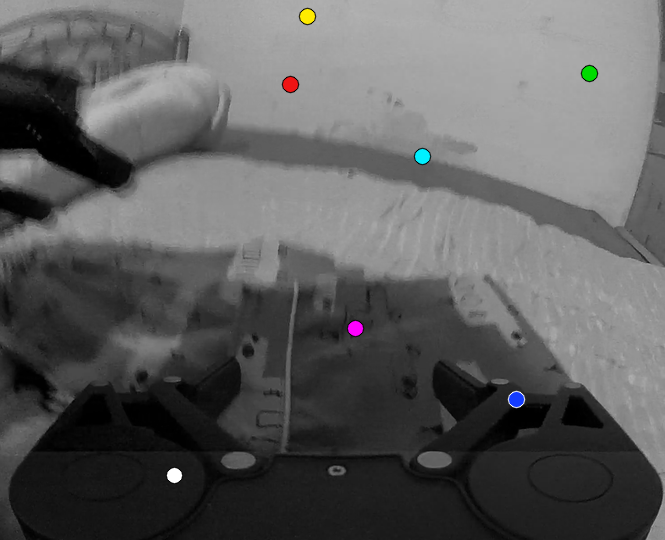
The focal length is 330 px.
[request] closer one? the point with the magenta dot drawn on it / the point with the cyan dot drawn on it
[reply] The point with the magenta dot drawn on it is closer.
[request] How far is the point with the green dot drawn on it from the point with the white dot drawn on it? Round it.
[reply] About 148cm, straight-line.
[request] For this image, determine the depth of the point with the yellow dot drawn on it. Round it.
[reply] Around 114cm.
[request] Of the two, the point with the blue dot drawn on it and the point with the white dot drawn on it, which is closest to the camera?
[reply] Closer: the point with the white dot drawn on it
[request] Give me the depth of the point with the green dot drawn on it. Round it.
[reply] Looks like 81cm.
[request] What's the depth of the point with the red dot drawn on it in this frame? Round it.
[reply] Around 132cm.
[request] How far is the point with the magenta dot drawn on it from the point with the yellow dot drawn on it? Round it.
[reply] Roughly 147cm in a straight line.
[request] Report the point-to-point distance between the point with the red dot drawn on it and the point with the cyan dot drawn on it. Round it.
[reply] I'd say 66cm.
